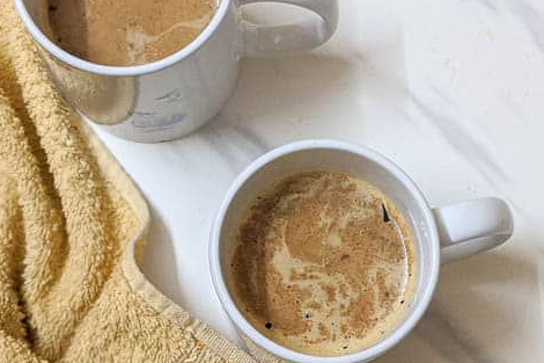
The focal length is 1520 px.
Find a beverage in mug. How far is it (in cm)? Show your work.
Pixel: (323, 263)
Endpoints: (247, 208), (399, 319)
Apparent size = √((399 − 247)² + (319 − 208)²) = 188 px
Real size ≈ 7.1 cm
Depth = focal length × real size ÷ apparent size = 1520 × 7.1 ÷ 188 = 57.4 cm
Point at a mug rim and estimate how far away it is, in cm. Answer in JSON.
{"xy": [142, 66], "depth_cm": 53.6}
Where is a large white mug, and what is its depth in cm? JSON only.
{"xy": [197, 62], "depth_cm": 54.7}
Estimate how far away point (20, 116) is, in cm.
60.4
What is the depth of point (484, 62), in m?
0.617
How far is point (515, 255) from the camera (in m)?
0.604
